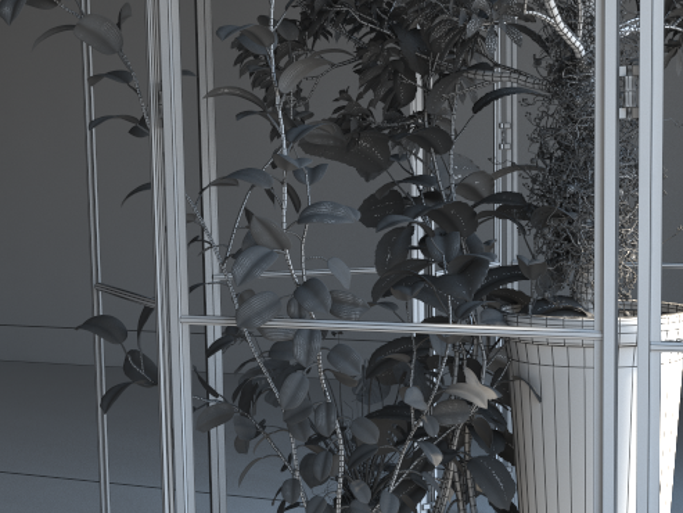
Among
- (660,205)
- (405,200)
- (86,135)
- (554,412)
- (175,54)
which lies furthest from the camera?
(405,200)

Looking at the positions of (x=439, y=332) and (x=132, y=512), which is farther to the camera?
(x=132, y=512)

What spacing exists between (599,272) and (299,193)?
7106mm

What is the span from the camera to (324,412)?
321 centimetres

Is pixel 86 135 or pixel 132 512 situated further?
pixel 132 512

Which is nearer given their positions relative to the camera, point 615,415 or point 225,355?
point 615,415

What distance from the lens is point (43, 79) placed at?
35.1ft

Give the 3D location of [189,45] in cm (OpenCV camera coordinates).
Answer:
(-120, -167, 1000)

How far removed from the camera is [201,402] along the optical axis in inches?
338

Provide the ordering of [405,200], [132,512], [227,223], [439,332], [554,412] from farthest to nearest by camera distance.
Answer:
[227,223]
[132,512]
[405,200]
[554,412]
[439,332]

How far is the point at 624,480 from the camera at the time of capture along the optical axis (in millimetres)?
3358

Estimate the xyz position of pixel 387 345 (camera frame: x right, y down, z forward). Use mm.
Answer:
(138, 268, 3683)

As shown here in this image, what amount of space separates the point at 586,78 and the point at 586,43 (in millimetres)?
98

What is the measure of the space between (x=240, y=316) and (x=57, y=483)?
145 inches

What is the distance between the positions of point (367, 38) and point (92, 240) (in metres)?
5.73

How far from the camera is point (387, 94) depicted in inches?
160

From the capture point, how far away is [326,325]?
9.44 ft

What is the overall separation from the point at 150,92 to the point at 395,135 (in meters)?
0.83

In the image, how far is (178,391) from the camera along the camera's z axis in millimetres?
3077

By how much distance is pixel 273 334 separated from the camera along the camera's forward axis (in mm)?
3081

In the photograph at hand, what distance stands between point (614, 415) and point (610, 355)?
0.13 m

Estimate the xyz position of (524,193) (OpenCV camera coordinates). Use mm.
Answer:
(1309, -452, 8758)

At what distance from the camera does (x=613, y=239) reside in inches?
100
